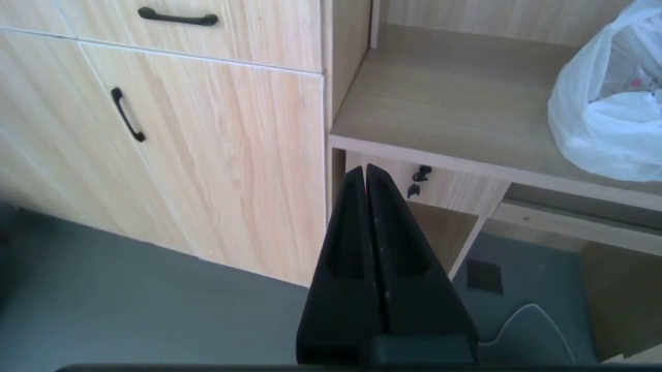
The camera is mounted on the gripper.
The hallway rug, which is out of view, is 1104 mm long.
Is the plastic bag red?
No, it's white.
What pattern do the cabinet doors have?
They have a pale wood-grain pattern.
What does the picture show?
A black gripper points toward light wooden cabinets and a desk-like surface holding a plastic bag, above a grey floor.
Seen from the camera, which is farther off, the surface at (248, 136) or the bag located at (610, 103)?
surface at (248, 136)
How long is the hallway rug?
1104 mm
